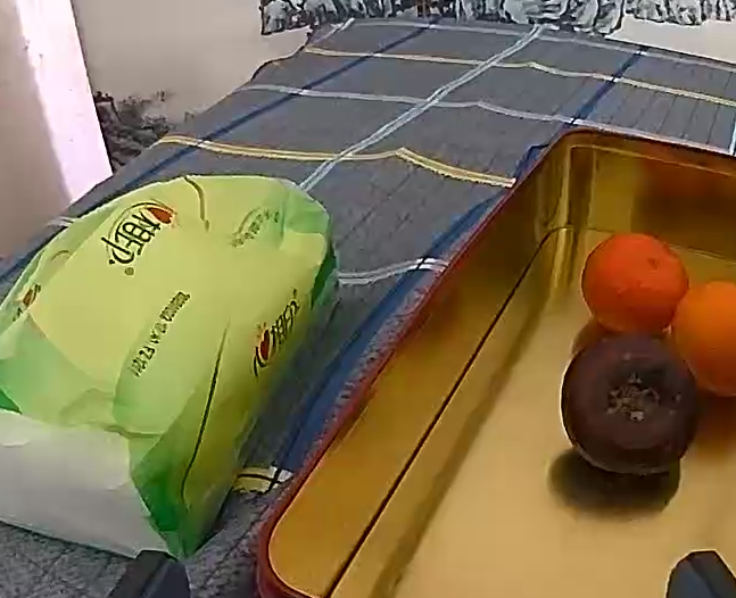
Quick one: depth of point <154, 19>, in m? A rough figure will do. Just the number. 0.84
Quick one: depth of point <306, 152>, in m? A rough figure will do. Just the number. 0.41
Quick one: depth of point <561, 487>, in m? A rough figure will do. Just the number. 0.19
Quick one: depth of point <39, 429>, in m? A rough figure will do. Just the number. 0.16
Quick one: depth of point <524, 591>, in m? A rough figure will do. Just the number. 0.16
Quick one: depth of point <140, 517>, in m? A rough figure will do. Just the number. 0.16
